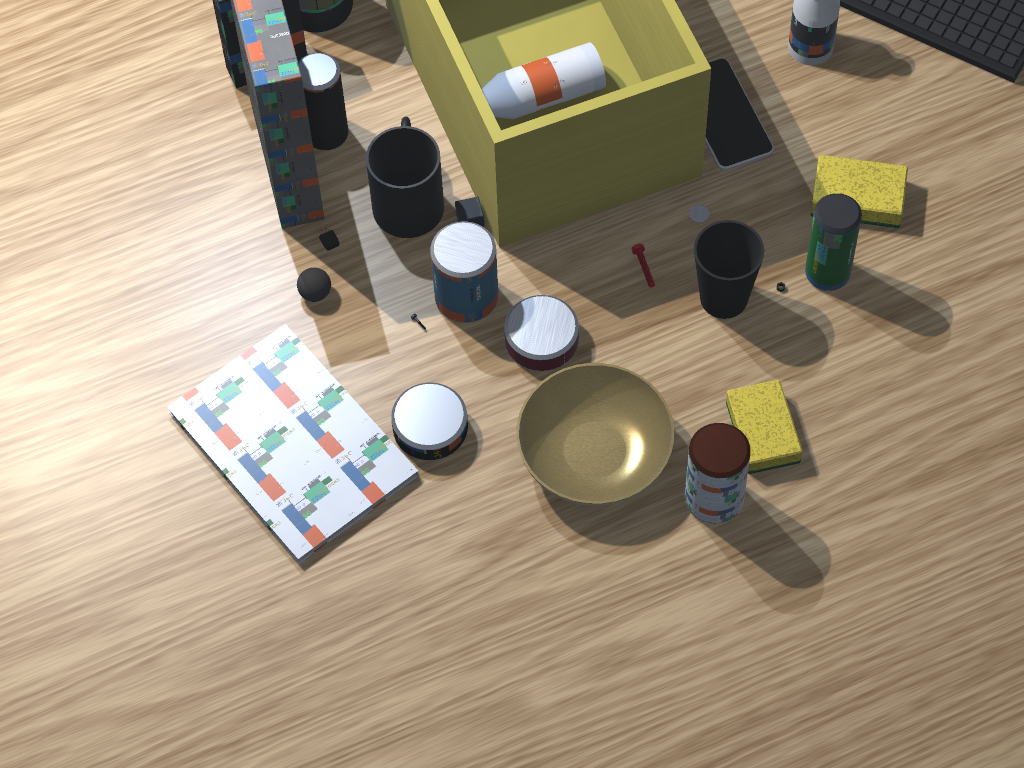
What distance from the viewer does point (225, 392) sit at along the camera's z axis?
9.374 feet

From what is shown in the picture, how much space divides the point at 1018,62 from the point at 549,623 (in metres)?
0.923

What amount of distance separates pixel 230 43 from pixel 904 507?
3.157 feet

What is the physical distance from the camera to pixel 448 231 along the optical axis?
2840 mm

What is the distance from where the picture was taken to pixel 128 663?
271.9 centimetres

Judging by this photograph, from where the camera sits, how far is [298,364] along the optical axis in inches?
113.09

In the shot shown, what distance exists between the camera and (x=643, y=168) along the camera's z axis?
2.931m

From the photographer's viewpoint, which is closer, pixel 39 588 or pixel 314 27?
pixel 39 588

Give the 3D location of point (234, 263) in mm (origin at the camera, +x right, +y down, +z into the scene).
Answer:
(-326, -141, 2954)

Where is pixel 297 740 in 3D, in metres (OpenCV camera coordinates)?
(-0.228, 0.378, 2.673)

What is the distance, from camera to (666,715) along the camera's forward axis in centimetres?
267.8

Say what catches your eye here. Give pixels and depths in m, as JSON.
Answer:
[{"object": "phone", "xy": [733, 121], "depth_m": 3.025}, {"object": "plug", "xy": [328, 237], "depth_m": 2.958}]

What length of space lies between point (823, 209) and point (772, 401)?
0.729 ft

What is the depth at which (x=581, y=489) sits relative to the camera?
9.178 ft

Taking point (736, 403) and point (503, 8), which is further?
point (503, 8)

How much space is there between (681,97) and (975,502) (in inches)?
21.97

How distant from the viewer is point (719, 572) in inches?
108.46
